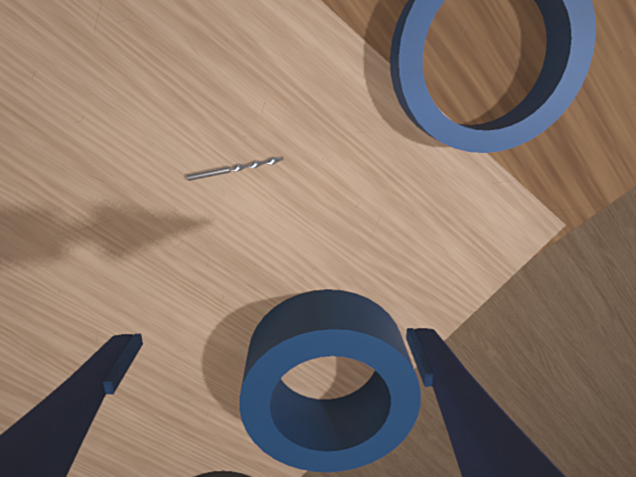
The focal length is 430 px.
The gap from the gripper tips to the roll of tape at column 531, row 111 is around 19.0 centimeters.
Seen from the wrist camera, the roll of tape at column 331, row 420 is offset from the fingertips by 2.7 centimeters to the right.
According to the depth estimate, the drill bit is 25.6 centimeters from the camera.
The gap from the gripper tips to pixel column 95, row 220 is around 18.6 centimeters.
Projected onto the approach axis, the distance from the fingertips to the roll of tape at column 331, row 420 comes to 12.3 centimeters.
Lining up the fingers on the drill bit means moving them 3.4 centimeters to the left and 2.5 centimeters up.
